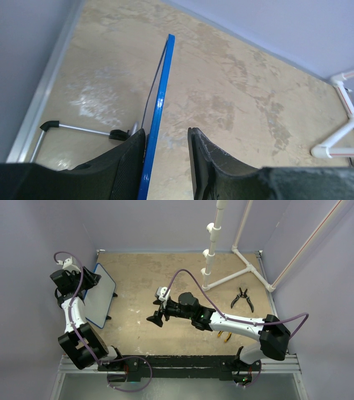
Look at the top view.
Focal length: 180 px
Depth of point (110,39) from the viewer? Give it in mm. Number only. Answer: 365
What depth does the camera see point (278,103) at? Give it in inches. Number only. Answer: 22.0
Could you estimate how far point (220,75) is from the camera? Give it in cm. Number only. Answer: 47.8
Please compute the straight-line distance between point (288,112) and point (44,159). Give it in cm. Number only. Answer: 63.2
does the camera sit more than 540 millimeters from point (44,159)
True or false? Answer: false
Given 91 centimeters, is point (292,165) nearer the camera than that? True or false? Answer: true
